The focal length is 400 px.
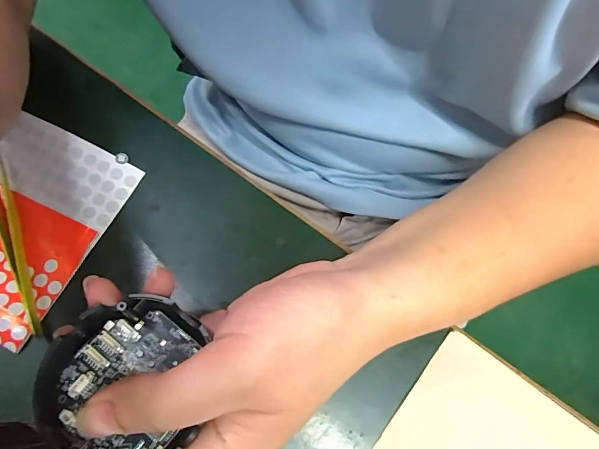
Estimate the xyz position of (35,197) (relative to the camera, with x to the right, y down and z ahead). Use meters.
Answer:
(-0.165, -0.016, 0.248)

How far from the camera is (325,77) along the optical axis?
1.020ft

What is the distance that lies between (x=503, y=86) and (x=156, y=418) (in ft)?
0.839

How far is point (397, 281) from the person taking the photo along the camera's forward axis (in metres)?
0.176

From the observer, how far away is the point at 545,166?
0.239 meters

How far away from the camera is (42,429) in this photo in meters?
0.143

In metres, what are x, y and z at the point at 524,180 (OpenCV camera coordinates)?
(0.127, -0.024, 0.233)

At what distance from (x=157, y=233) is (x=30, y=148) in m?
0.103

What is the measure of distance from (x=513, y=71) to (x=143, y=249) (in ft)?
0.768

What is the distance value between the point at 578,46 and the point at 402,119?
0.412 ft

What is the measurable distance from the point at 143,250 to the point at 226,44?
0.492ft

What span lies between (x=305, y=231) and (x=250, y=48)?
0.449 feet

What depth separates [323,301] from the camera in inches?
6.14

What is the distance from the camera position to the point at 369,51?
0.291 meters

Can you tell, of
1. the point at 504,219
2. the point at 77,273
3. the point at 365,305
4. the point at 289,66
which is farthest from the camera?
the point at 289,66

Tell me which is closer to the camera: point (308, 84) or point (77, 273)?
point (77, 273)

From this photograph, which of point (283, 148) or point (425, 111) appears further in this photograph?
point (283, 148)

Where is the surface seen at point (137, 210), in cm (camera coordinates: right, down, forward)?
(-10.2, -0.8, 25.0)

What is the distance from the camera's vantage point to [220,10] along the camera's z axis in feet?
0.865

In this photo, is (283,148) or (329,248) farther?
(283,148)

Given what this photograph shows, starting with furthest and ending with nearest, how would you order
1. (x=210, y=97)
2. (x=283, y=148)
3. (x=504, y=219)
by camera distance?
1. (x=210, y=97)
2. (x=283, y=148)
3. (x=504, y=219)

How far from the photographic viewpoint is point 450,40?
25.5cm

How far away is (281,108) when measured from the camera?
0.333m
